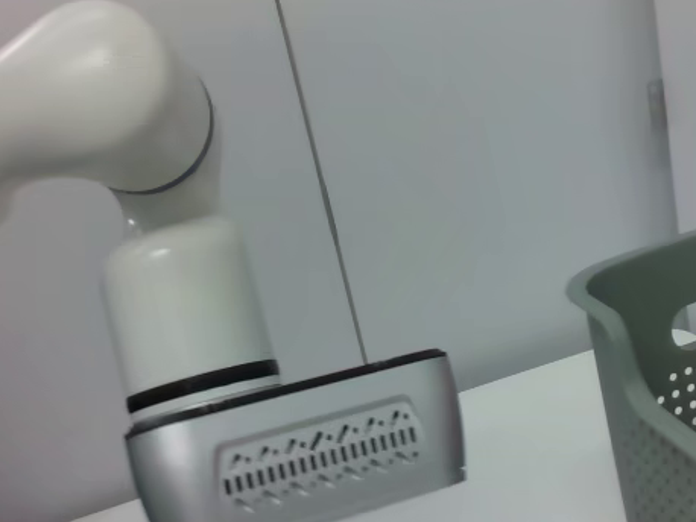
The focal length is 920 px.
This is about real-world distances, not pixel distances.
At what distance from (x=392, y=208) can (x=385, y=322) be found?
0.10 m

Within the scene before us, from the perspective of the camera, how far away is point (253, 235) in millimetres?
765

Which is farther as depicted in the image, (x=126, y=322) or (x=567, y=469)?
(x=567, y=469)

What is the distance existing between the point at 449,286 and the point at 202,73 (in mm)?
279

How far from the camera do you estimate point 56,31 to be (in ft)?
1.16

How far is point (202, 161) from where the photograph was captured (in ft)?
1.26

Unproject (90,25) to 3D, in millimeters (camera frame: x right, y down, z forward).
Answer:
(-95, -87, 352)

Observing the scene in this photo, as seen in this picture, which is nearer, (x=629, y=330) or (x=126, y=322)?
(x=126, y=322)

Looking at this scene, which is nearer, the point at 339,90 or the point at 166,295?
the point at 166,295

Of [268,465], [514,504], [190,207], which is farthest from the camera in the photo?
[514,504]

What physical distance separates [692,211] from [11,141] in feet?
2.04

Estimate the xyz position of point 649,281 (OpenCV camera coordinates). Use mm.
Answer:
(159, 11, 481)

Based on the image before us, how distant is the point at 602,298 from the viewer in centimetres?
47.0

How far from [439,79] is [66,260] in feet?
1.09

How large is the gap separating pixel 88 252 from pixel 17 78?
394 mm

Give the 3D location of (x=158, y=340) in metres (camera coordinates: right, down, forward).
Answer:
(-0.073, 0.031, 0.358)

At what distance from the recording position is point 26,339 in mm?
735

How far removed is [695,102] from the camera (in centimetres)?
76.2

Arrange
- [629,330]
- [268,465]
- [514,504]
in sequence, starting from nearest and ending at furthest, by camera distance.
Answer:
1. [268,465]
2. [629,330]
3. [514,504]

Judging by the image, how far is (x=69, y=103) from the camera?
1.141ft

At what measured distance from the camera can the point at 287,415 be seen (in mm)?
333

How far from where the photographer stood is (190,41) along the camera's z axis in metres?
0.71

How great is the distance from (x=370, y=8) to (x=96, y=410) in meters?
0.39
